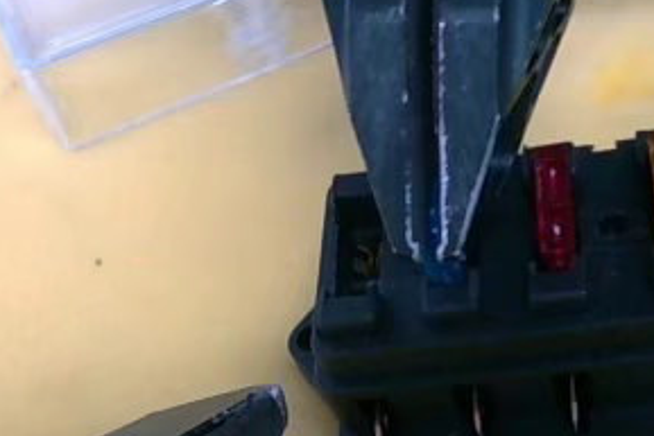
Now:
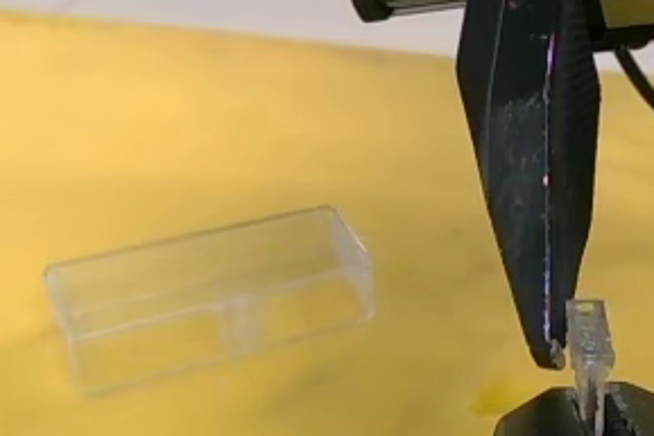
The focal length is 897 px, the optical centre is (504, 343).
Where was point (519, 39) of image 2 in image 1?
moved
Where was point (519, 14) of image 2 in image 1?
moved
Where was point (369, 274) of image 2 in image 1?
out of view
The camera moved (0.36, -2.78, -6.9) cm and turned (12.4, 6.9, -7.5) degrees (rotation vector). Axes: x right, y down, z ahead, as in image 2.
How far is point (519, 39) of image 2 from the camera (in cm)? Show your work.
In image 1: it moved, so can't triangulate
Estimated depth ≈ 11.7 cm
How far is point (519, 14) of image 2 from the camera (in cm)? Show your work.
In image 1: it moved, so can't triangulate
Estimated depth ≈ 11.9 cm
